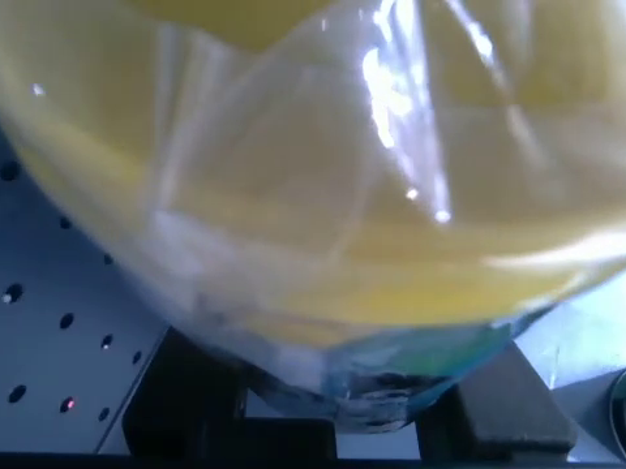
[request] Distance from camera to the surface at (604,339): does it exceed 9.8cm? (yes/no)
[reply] yes
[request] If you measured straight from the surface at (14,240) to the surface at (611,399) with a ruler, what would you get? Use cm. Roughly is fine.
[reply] About 27cm, straight-line.
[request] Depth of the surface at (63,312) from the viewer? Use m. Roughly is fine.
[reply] About 0.13m from the camera.
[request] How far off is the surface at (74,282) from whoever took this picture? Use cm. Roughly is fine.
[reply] Around 13cm.
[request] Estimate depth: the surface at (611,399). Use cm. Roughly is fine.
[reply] The camera is 22cm from the surface at (611,399).
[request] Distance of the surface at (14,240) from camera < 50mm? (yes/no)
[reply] no
